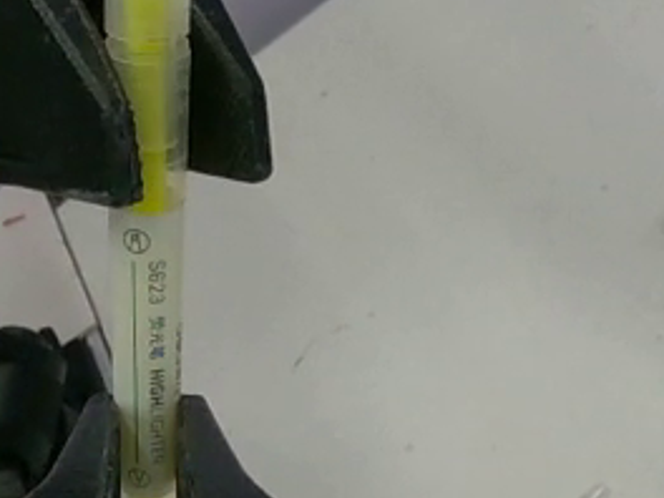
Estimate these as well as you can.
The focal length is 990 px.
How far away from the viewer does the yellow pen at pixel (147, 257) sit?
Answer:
Roughly 12.1 cm from the viewpoint.
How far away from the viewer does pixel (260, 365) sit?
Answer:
Roughly 64.5 cm from the viewpoint.
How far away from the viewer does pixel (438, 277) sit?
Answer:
Roughly 62.6 cm from the viewpoint.
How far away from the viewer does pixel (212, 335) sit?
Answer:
Roughly 67.3 cm from the viewpoint.
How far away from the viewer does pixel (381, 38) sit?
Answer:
Roughly 74.7 cm from the viewpoint.
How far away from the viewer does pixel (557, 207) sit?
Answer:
Roughly 61.8 cm from the viewpoint.
